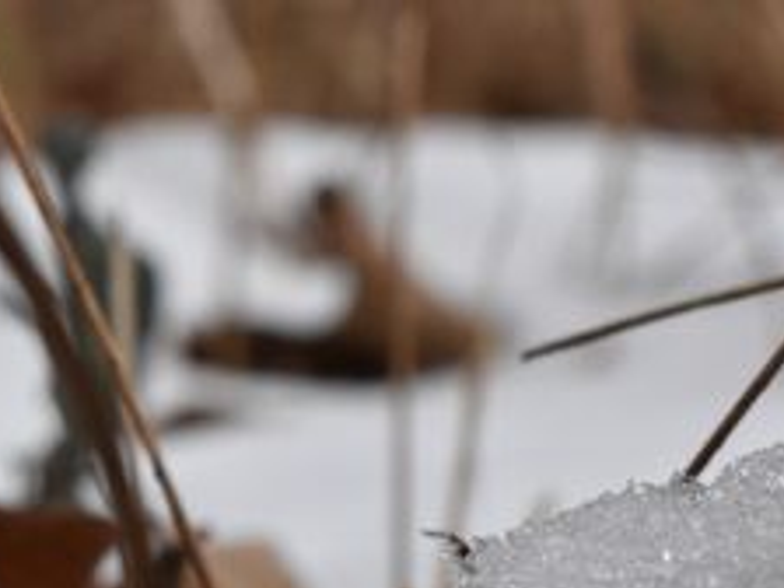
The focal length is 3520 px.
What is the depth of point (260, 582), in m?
0.334
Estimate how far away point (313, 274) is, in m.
0.611
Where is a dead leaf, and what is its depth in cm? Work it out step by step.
Pixel: (358, 320)
Opposite edges: (190, 337), (481, 320)
Size in the image = sqrt((481 - 190)**2 + (337 - 320)**2) = 291 px
True size ~ 4.3 cm
Depth = focal length * true size / size in the image = 3520 * 4.3 / 291 = 52.0 cm
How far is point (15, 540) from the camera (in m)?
0.310
